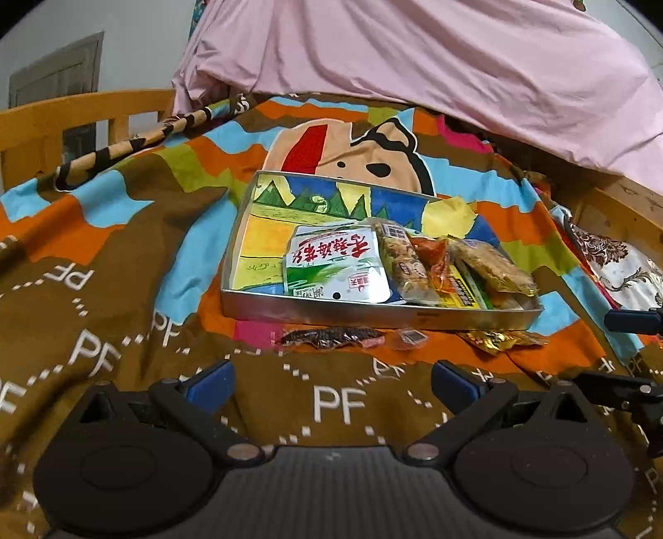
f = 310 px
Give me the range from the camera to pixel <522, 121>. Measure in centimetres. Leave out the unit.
54.1

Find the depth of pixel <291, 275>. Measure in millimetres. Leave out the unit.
297

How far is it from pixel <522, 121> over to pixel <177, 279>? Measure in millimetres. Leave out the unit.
754

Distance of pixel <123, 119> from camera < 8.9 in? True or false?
false

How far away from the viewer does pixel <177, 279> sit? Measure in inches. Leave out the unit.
9.2

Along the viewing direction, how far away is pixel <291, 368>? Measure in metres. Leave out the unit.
0.197

